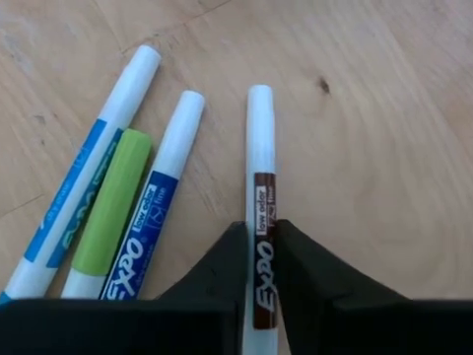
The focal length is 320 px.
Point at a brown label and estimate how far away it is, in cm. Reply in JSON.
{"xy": [265, 256], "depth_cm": 9.6}
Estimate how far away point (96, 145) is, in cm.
9.7
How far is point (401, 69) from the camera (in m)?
0.108
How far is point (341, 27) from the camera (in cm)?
10.8
